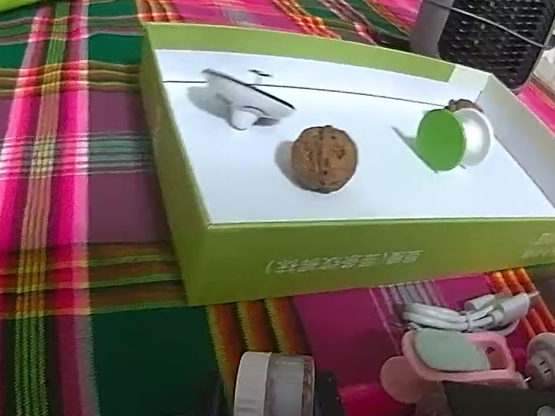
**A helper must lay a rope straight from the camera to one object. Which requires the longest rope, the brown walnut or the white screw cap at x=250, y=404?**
The brown walnut.

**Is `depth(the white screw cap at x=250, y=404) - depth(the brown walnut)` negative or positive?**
Negative.

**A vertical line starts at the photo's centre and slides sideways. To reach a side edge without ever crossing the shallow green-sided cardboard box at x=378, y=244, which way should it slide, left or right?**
Left.

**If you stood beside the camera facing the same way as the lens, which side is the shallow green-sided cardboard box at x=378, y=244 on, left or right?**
Right.

